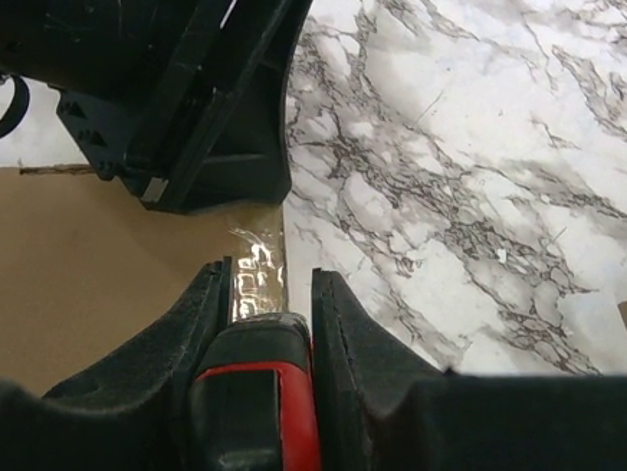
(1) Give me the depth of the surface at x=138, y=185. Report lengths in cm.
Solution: 18.2 centimeters
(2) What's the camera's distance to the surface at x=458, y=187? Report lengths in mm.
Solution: 343 millimeters
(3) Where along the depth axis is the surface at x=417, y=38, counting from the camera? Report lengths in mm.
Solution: 370 millimeters
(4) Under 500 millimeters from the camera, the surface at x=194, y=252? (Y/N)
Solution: Y
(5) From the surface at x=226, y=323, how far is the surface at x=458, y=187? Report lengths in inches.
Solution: 10.0 inches
